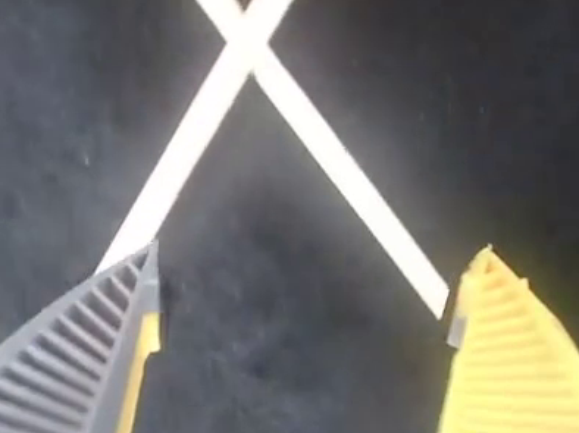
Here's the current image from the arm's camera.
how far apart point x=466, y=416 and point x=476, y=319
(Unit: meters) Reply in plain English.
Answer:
Between point x=466, y=416 and point x=476, y=319, the distance is 0.024 m.
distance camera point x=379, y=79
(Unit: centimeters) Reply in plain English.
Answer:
The depth of point x=379, y=79 is 14.2 cm.
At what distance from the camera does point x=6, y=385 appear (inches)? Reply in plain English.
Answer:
The distance from the camera to point x=6, y=385 is 3.5 in.
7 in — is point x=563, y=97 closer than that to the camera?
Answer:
yes
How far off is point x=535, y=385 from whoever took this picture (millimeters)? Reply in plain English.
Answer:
The range from the camera to point x=535, y=385 is 96 mm.
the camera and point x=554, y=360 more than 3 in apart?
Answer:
yes
